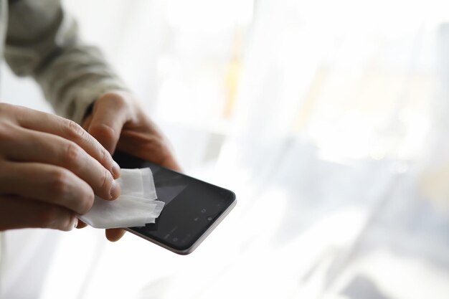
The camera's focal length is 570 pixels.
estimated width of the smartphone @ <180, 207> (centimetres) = 6.4
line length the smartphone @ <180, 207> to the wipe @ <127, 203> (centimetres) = 5.0
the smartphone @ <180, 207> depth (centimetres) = 48.0
